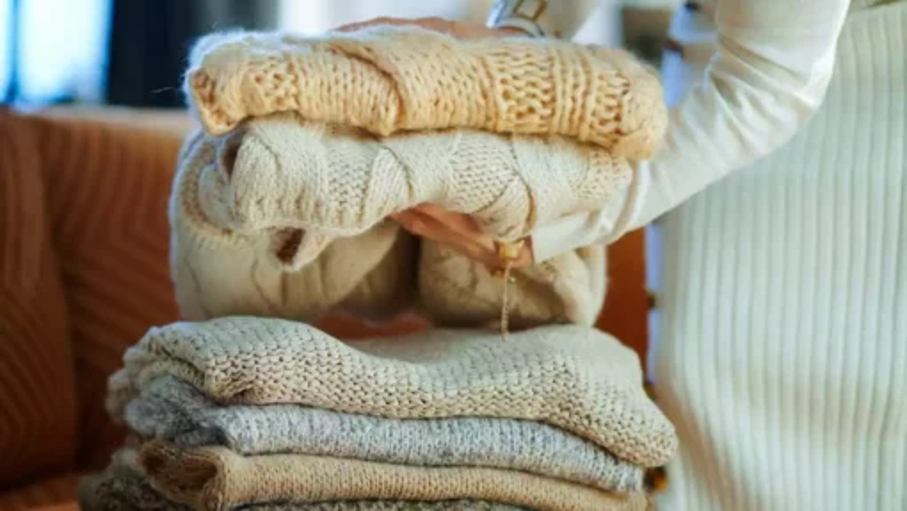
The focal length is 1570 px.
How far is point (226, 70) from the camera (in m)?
0.939
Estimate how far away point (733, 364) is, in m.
1.192
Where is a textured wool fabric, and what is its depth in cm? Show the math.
Pixel: (413, 376)
Endpoints: (130, 349), (648, 397)
Size in the image = √((648 - 130)² + (397 - 349)²) = 520 px
Actual size ≈ 34.0 cm
Depth = focal length × actual size / size in the image = 1570 × 34.0 / 520 = 102.7 cm
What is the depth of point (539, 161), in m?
1.014
